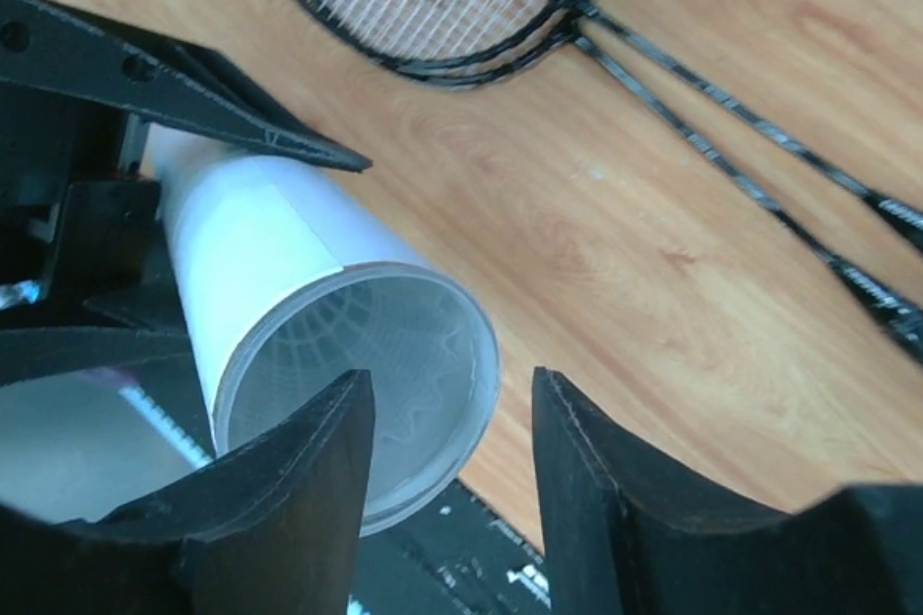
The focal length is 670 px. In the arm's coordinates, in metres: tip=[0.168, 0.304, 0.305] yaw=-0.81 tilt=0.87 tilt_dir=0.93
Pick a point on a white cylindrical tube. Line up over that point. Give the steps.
White cylindrical tube: at (315, 296)
Spot straight below the gripper: (440, 375)
Offset right in the picture: about -0.017 m
Offset up in the picture: about 0.020 m
Picture right, in the arm's axes = (cos(yaw), sin(yaw)) = (cos(-0.81), sin(-0.81)) = (0.689, -0.724)
Picture up, in the arm's axes = (-sin(yaw), cos(yaw)) = (0.724, 0.689)
Move = offset right * picture right + offset up * picture up = -0.017 * (0.689, -0.724) + 0.020 * (0.724, 0.689) = (0.003, 0.026) m
Target = tip + move = (0.168, 0.304) + (0.003, 0.026) = (0.171, 0.330) m
Distance to move = sqrt(0.003^2 + 0.026^2) = 0.026 m
Lined up to begin with (within 0.02 m)? 0.026 >= 0.02, so no
